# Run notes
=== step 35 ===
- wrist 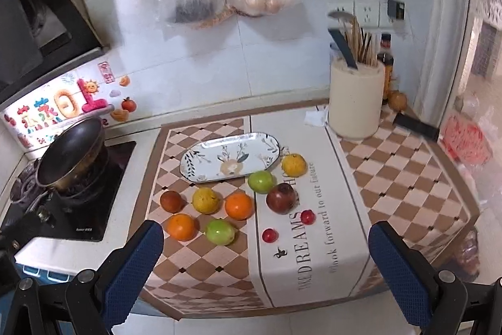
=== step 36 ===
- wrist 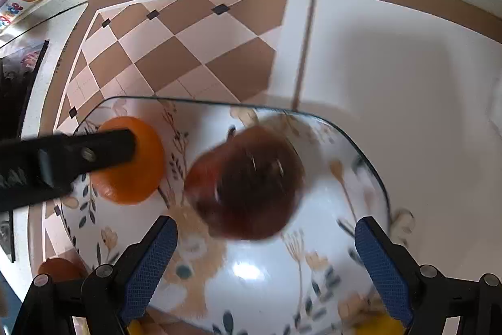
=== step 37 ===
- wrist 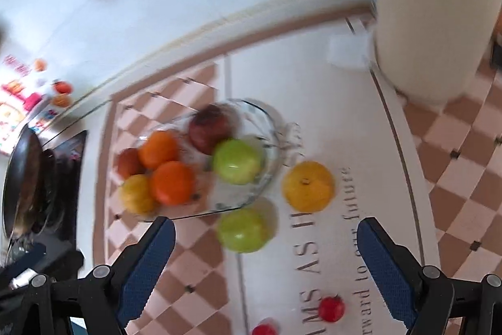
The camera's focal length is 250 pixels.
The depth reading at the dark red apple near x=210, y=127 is 310 mm.
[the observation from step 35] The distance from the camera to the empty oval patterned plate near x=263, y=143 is 705 mm.
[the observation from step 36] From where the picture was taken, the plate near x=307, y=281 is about 151 mm away.
